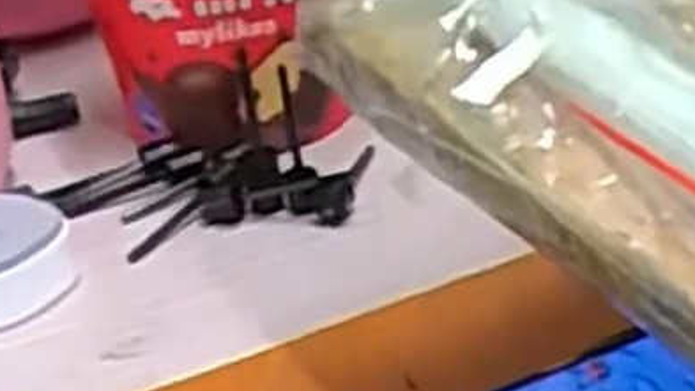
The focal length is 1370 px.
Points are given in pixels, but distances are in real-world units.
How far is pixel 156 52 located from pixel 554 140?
32.2cm

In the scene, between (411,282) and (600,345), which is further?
(411,282)

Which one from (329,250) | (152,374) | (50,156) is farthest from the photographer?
(50,156)

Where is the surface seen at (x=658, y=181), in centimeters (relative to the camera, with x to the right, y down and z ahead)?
(6.4, -0.3, 27.9)

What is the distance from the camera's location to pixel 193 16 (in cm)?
57.8

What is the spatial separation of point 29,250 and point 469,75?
248 mm

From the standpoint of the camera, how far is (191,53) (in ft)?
1.940

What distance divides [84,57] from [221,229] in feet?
0.742

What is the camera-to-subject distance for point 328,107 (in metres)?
0.603

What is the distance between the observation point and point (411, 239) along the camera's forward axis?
1.789 feet

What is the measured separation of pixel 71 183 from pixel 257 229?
0.092 m

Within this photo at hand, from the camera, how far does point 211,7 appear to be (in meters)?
0.584

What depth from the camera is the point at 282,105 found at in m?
0.600

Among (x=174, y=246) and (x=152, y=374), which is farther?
(x=174, y=246)

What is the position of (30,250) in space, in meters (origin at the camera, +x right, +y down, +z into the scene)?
(-0.118, 0.021, 0.532)

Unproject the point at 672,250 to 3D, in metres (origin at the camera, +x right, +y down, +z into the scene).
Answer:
(0.064, 0.011, 0.265)

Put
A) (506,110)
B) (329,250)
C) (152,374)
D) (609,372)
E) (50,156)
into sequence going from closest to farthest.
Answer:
1. (506,110)
2. (609,372)
3. (152,374)
4. (329,250)
5. (50,156)

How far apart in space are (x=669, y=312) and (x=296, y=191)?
316 mm

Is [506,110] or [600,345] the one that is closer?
[506,110]

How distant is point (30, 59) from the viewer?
2.495 ft

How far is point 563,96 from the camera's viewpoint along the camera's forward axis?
31.4 cm

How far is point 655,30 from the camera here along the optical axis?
0.326 meters

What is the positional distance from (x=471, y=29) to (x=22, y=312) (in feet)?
0.806
